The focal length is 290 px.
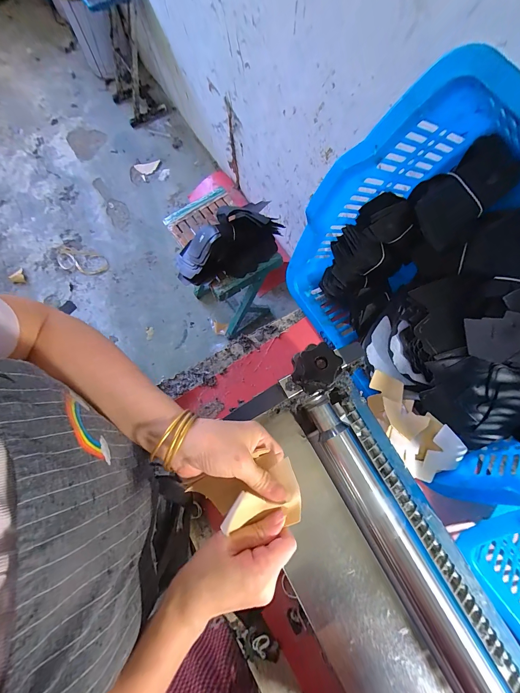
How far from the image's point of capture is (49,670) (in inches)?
5.97

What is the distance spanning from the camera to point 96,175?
155.1cm

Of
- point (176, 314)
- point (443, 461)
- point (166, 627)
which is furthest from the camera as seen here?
point (176, 314)

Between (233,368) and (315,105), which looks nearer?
(233,368)

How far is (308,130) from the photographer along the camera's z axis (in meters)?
0.777

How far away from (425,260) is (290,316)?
0.853 ft

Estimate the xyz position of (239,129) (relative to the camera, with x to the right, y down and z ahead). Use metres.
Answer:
(-0.080, -0.834, 1.115)

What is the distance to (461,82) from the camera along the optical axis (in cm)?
32.0

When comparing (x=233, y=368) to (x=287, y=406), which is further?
(x=233, y=368)

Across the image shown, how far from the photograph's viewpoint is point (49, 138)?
167.0 cm

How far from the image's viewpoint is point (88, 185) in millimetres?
1584

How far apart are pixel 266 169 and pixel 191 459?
1158 mm

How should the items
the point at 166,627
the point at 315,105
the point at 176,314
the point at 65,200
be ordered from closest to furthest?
the point at 166,627
the point at 315,105
the point at 176,314
the point at 65,200

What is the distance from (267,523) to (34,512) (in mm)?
181

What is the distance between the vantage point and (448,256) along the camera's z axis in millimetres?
459

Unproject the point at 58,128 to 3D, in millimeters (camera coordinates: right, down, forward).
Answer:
(-1149, -1242, 1652)

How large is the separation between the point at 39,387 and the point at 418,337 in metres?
0.499

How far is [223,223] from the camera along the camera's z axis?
2.868 ft

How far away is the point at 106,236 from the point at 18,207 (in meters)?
0.503

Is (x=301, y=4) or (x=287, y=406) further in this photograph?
(x=301, y=4)

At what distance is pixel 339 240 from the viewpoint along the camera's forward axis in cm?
55.0

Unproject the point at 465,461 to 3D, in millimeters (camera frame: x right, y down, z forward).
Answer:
(354, 199, 500)

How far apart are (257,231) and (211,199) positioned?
0.260 metres
